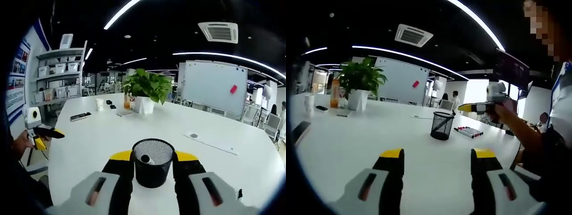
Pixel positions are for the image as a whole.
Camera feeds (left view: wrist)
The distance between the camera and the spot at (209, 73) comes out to 96.3 cm.
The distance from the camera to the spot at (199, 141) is 36.7 cm.
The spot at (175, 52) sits 366.3 cm from the camera.
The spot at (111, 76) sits 514.8 cm from the camera.
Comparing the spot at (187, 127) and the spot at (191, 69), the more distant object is the spot at (191, 69).
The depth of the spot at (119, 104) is 92.4 cm.
